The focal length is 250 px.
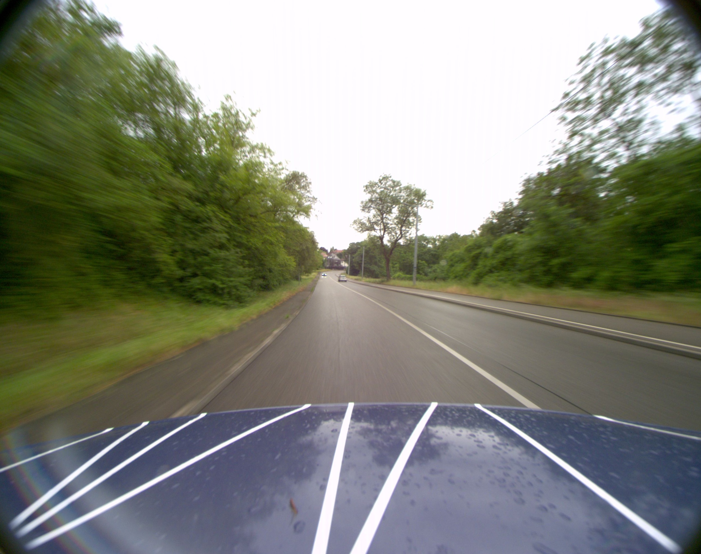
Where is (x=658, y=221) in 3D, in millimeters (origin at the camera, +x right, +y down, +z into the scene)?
(10847, -2047, 8708)

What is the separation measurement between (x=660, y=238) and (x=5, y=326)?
66.3 ft

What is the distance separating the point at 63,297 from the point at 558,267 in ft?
59.8

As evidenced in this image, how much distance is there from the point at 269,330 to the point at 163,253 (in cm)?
594

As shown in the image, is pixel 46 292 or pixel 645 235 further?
pixel 645 235

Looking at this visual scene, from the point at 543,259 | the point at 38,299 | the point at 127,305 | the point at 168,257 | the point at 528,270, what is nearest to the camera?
the point at 38,299

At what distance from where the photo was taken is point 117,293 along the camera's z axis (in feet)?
25.1

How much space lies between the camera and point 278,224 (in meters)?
13.9

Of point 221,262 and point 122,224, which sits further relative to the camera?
point 221,262

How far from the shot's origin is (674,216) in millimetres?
8779

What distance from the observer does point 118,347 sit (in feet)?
17.6

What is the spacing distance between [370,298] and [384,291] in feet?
19.3

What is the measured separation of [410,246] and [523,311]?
27.5m

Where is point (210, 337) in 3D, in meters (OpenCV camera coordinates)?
(-3.46, 1.43, 6.03)

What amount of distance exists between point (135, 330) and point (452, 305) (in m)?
11.8

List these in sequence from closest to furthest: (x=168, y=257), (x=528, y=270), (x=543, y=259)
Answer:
(x=168, y=257), (x=543, y=259), (x=528, y=270)

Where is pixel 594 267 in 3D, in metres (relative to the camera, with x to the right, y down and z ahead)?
(11.59, -0.60, 11.78)

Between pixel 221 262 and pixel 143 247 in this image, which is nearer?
pixel 143 247

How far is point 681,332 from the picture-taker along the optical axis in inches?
239

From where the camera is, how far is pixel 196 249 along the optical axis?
9.64 metres

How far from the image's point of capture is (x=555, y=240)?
43.3 ft

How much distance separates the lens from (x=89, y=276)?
678 centimetres

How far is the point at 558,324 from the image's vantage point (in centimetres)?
686
